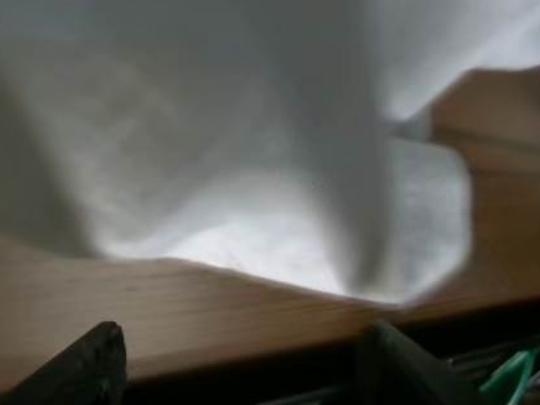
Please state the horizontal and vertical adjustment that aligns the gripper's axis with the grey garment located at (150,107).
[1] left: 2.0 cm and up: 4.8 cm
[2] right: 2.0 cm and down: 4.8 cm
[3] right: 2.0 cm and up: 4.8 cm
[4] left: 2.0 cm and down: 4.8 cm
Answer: 1
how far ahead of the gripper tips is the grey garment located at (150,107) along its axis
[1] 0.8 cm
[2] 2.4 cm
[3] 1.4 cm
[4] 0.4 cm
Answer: 2
